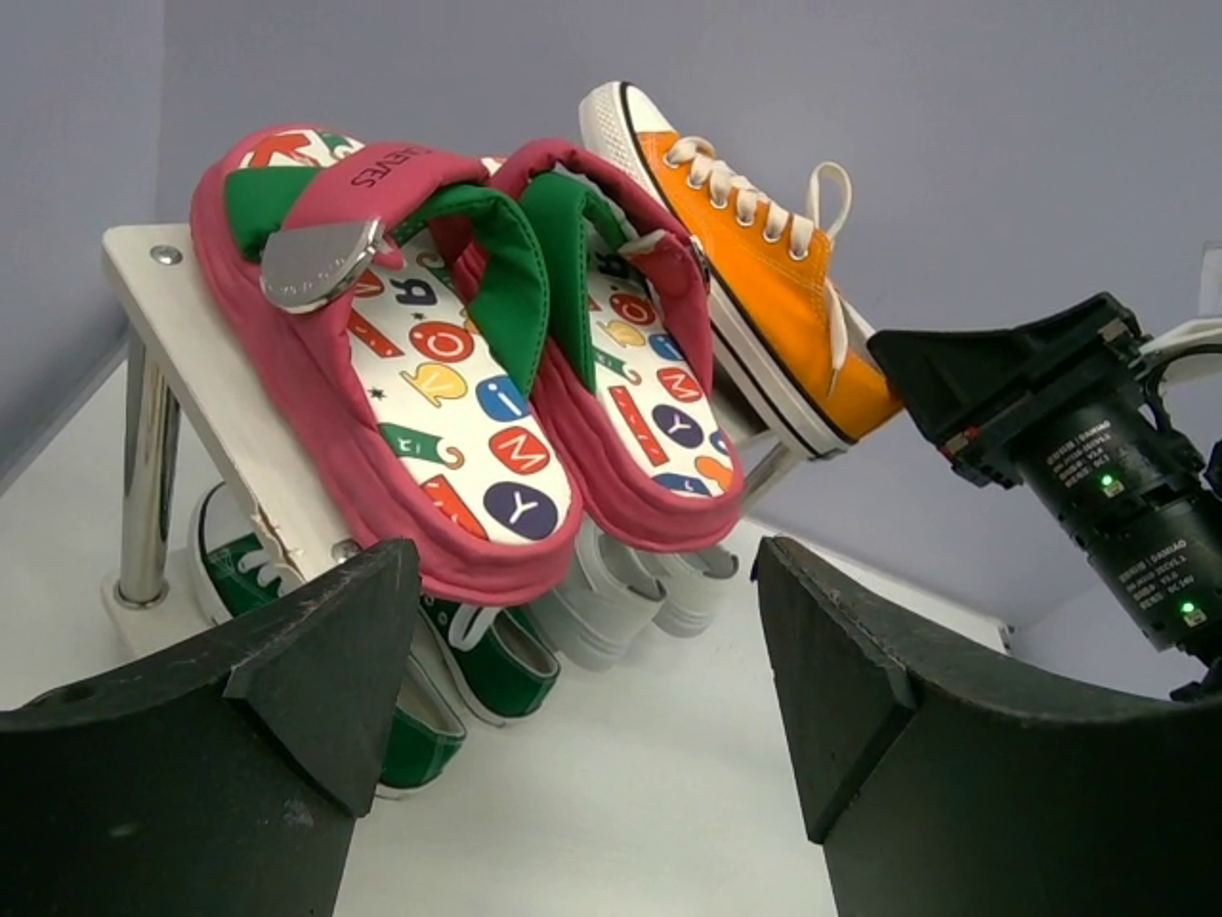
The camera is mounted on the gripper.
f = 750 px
- Along the image's horizontal, which way should someone push the white sneaker at pixel column 608, row 597 to move it toward the flip-flop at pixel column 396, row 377, right or left?
- Left.
- Trimming the picture from its right side, which would disappear sooner: the white sneaker at pixel column 608, row 597 or the flip-flop?
- The white sneaker.
- If this photo were converted to a disparity image with closer points shown lighter, which would be lighter, the flip-flop or the green sneaker at pixel column 499, row 660?
- The flip-flop.
- If objects in the photo were listed from top to bottom, which of the white sneaker at pixel column 608, row 597 or the flip-flop would come later?
- The white sneaker.
- If you slide a card upward over the picture from the bottom, which of the green sneaker at pixel column 499, row 660 or the flip-flop disappears sooner?
- The green sneaker.
